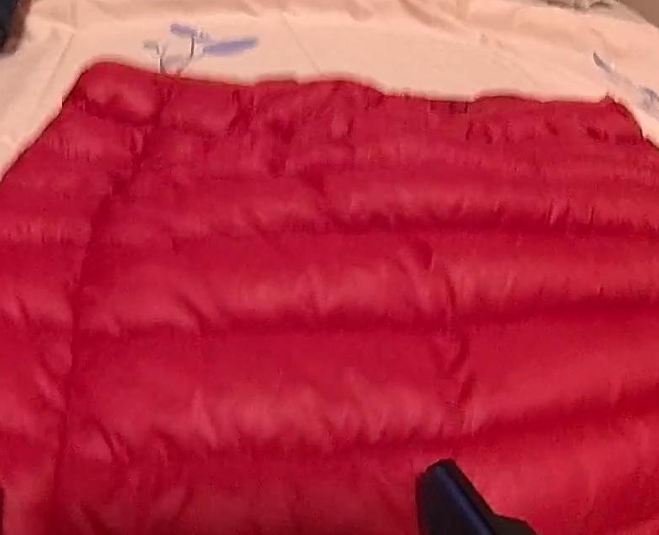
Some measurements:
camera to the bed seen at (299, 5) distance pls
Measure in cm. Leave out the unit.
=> 54
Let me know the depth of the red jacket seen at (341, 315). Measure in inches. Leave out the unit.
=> 5
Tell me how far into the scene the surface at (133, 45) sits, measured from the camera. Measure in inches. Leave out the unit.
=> 18
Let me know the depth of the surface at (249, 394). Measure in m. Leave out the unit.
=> 0.12
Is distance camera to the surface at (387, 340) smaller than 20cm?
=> yep
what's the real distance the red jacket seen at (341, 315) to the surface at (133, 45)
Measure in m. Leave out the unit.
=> 0.44
